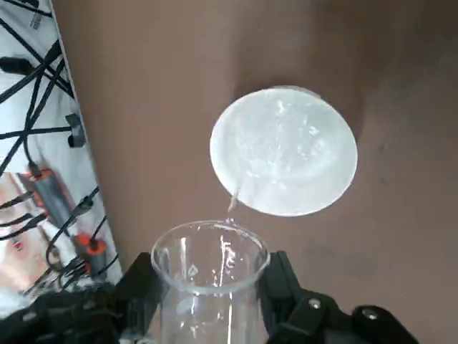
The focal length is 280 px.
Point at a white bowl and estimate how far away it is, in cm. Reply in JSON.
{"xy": [286, 151], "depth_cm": 23.7}
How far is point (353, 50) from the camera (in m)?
0.208
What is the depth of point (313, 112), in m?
0.203
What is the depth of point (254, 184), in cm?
26.0
